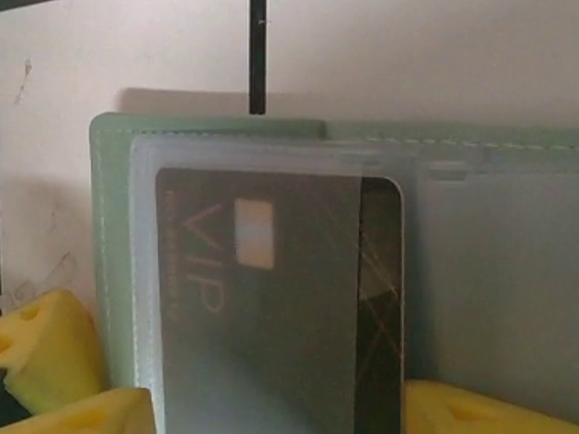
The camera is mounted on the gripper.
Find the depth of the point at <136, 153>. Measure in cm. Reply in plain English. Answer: Looks like 13 centimeters.
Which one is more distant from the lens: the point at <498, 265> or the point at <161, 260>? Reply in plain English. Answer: The point at <161, 260> is more distant.
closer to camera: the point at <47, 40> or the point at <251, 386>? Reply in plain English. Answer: The point at <251, 386> is nearer the lens.
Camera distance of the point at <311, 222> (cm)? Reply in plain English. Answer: 11 centimeters from the camera.
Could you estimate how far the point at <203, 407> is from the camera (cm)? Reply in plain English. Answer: 13 centimeters from the camera.
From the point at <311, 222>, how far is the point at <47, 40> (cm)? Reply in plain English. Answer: Estimated: 9 centimeters.
